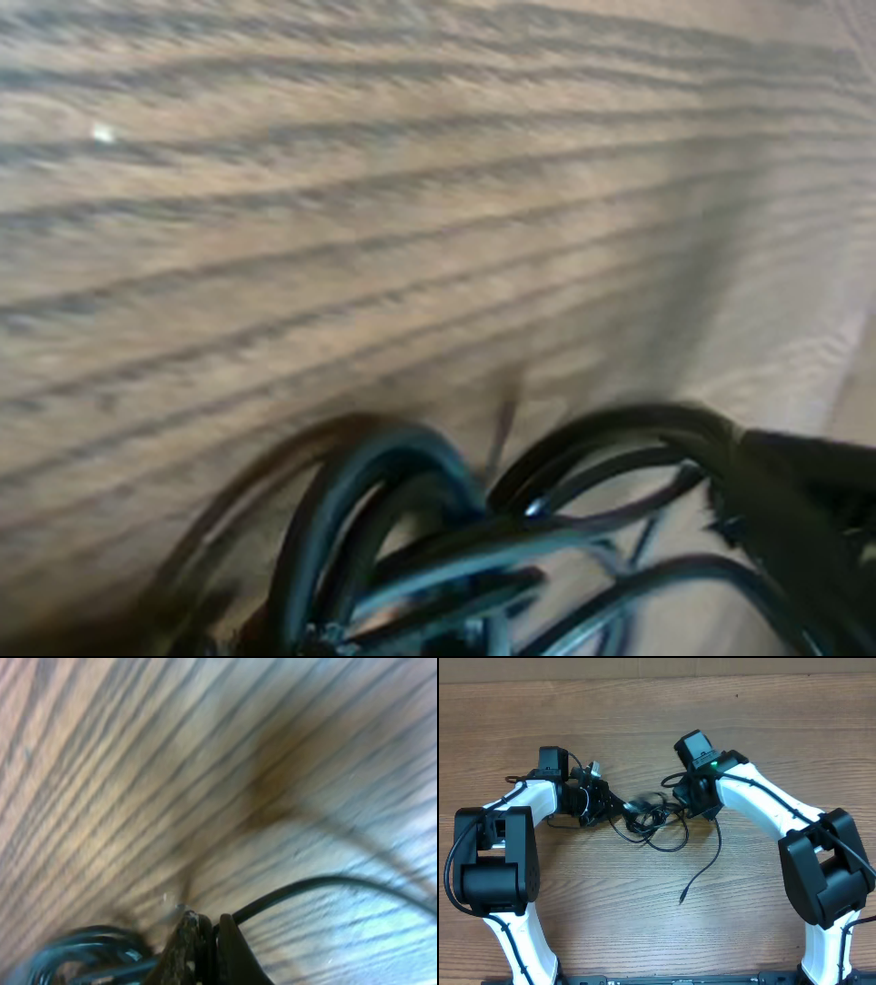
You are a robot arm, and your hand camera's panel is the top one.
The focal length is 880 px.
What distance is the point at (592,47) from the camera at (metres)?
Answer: ~0.147 m
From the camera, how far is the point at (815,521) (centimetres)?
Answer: ~19.9 cm
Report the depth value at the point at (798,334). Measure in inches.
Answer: ~19.3 in
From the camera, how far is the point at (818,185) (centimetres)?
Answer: ~37.7 cm
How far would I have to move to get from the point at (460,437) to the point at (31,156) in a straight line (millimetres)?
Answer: ~101 mm
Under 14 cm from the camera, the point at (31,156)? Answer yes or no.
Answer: yes
